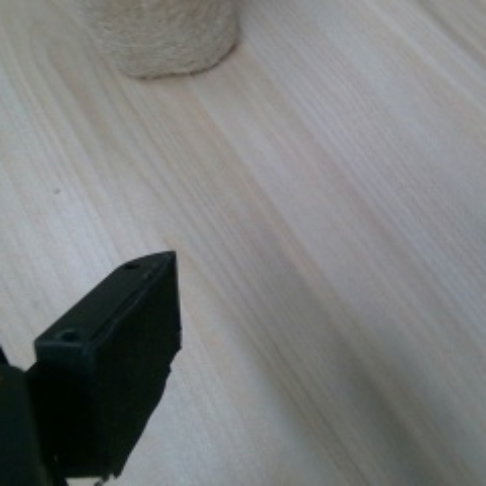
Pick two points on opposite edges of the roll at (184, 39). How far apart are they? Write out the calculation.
Physical size ≈ 5.1 cm
Edges: (98, 39), (237, 39)
Size in pixels = 237 - 98 = 139 px
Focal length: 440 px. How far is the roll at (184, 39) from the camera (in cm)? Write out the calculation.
Depth = focal length × physical size / size in pixels = 440 × 5.1 / 139 = 16.1 cm
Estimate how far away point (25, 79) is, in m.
0.18
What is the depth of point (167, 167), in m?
0.17
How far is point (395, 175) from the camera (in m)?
0.16
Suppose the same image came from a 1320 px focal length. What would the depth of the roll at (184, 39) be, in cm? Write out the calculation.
Depth = focal length × physical size / size in pixels = 1320 × 5.1 / 139 = 48.4 cm
